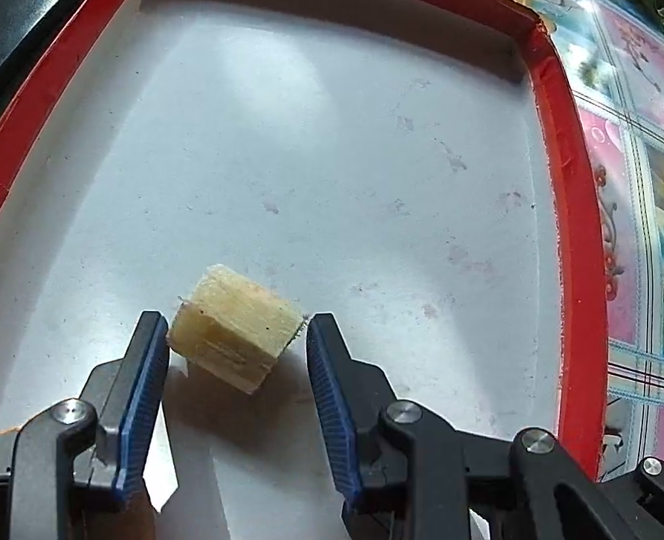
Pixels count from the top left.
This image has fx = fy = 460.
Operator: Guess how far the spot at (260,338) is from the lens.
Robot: ~4.4 in
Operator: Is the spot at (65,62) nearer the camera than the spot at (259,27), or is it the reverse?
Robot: the spot at (65,62)
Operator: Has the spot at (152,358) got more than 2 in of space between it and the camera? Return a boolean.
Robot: true
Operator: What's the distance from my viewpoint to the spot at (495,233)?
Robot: ~6.8 in
